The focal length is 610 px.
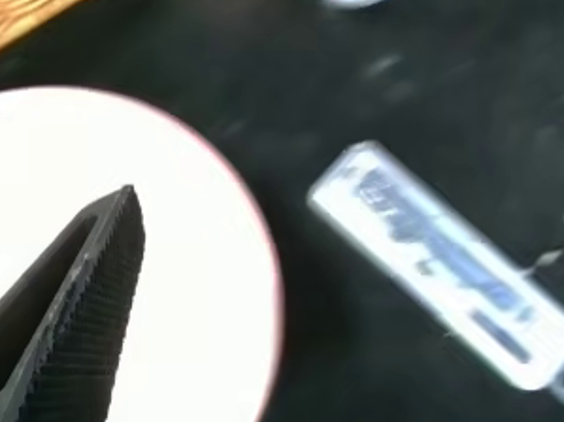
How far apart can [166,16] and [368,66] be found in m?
0.10

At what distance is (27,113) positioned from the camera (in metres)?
0.21

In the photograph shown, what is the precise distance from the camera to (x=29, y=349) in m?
0.08

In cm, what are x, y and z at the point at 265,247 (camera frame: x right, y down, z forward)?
(-0.5, 1.2, 20.1)

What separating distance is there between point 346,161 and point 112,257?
16.9 centimetres

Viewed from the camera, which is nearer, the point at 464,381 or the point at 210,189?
the point at 210,189

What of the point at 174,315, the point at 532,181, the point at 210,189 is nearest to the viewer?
the point at 210,189

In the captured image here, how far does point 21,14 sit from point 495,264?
0.763 ft

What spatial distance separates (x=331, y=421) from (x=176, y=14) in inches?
7.66

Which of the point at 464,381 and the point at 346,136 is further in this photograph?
the point at 346,136

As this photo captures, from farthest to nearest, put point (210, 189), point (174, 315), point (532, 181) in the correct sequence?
point (532, 181) → point (174, 315) → point (210, 189)

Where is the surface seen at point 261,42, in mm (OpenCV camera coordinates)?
(-9, -78, 283)

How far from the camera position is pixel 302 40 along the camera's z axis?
28.4 centimetres

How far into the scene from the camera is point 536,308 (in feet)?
0.81

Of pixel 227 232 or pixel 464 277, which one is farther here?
pixel 464 277

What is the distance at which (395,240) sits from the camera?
0.26 metres

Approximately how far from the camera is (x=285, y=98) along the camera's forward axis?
27.8 centimetres

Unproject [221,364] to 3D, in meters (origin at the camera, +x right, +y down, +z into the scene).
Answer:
(-0.020, 0.052, 0.207)

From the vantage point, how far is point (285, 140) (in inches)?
10.78

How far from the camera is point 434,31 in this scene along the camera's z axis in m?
0.28

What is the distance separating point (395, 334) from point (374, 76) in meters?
0.12

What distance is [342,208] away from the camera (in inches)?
10.15

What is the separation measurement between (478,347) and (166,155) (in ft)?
0.48
